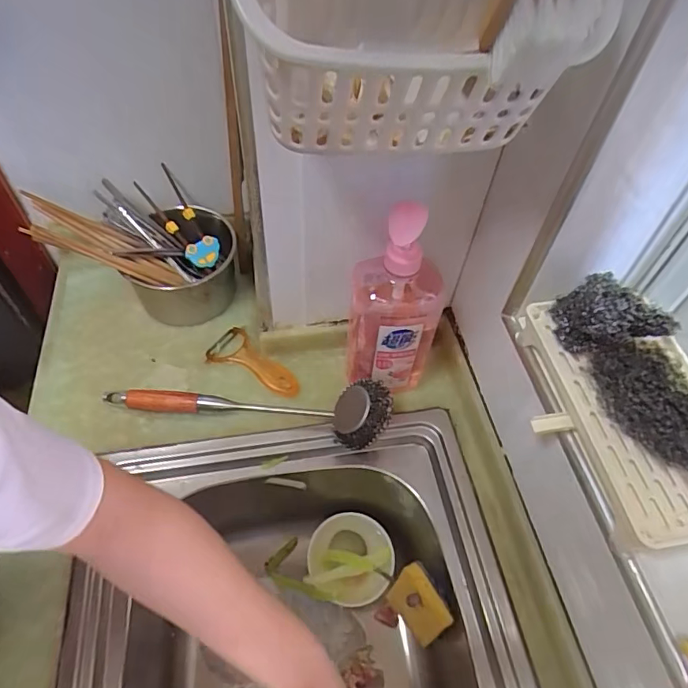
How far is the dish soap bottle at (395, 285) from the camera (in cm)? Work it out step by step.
Edges: (408, 202), (391, 391)
True span across the line of sight ≈ 20.6 cm
Span in pixels = √((408 - 391)² + (391 - 202)²) = 190 px
Focal length ≈ 500 px
Distance from the camera = focal length · true span / span in pixels = 500 · 20.6 / 190 = 54.2 cm
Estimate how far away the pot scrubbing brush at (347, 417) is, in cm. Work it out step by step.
Edges: (109, 403), (390, 390)
True span across the line of sight ≈ 32.9 cm
Span in pixels = √((390 - 109)² + (403 - 390)²) = 281 px
Distance from the camera = focal length · true span / span in pixels = 500 · 32.9 / 281 = 58.5 cm
